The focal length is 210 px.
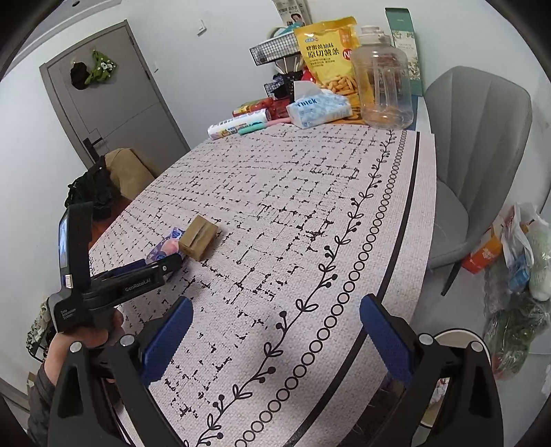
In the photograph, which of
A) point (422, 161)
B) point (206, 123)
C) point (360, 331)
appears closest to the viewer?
point (360, 331)

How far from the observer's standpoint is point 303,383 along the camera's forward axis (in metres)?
0.13

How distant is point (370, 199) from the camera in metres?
0.23

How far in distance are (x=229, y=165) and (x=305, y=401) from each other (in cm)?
42.3

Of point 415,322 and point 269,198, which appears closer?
point 269,198

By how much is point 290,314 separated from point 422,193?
0.21 metres

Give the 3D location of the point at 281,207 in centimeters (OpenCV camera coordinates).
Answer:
(0.8, -3.6, 27.2)

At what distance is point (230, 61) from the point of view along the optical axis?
86.4 centimetres

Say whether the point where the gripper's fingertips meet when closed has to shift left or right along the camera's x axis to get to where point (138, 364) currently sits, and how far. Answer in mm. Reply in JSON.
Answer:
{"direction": "left", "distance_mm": 53}

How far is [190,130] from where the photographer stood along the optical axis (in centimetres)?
157.3

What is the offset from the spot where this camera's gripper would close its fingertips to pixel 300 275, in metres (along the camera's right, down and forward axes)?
(0.023, 0.001, 0.067)

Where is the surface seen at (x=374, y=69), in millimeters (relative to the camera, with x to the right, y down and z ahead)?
(184, -310, 269)

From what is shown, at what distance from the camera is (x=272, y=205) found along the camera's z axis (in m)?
0.28

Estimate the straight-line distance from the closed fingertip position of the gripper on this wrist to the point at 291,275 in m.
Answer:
0.07

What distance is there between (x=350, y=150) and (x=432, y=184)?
0.507 feet

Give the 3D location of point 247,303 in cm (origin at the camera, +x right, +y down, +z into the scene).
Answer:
(-2.6, 6.4, 19.2)

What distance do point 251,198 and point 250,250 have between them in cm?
9.9

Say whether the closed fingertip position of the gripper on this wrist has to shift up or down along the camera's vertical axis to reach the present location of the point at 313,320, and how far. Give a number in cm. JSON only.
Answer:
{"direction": "down", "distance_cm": 3.3}

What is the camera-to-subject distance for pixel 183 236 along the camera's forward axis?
0.23m

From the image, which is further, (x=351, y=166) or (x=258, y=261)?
(x=351, y=166)

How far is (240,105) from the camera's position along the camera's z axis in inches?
43.30

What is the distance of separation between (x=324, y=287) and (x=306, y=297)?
1.8cm

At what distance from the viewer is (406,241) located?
182 millimetres

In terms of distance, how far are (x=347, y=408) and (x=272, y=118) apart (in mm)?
651

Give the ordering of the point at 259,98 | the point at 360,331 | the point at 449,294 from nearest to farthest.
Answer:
the point at 360,331 → the point at 449,294 → the point at 259,98

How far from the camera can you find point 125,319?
0.728 feet

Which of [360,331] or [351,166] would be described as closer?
[360,331]
